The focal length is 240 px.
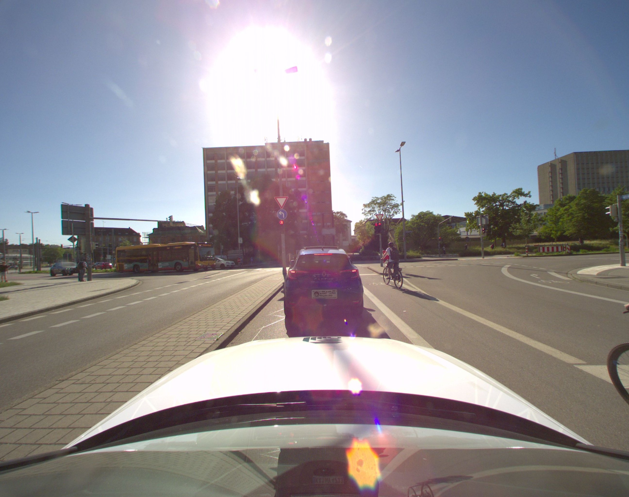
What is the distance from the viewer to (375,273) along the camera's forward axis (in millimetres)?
14020

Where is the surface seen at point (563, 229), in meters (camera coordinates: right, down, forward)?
(47.05, -3.27, 45.26)

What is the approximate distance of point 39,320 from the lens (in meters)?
6.28

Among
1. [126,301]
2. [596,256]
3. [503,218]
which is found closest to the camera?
[126,301]

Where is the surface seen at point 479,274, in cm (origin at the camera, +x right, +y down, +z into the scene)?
(824, 137, 1210)

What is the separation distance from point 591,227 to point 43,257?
117 m

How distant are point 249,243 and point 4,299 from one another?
41130 millimetres

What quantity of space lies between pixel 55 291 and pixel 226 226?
127 feet

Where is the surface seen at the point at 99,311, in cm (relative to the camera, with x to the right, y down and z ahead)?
(-642, 186, 689)

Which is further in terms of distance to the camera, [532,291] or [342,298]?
[532,291]

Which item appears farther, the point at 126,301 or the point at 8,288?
the point at 8,288

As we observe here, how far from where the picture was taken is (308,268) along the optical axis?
16.5 feet

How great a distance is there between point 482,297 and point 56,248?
83.2 meters

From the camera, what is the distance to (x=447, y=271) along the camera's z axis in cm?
1350

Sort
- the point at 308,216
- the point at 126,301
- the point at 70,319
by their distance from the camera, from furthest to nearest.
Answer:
the point at 308,216
the point at 126,301
the point at 70,319

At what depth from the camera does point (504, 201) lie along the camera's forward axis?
46687mm

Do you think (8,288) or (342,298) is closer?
(342,298)

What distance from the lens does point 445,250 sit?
135 feet

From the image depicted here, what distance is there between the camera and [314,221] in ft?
262

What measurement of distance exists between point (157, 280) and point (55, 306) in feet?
27.9

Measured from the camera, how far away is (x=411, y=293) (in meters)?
7.82

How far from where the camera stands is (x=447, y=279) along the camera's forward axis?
10.6 metres

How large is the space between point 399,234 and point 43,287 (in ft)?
152
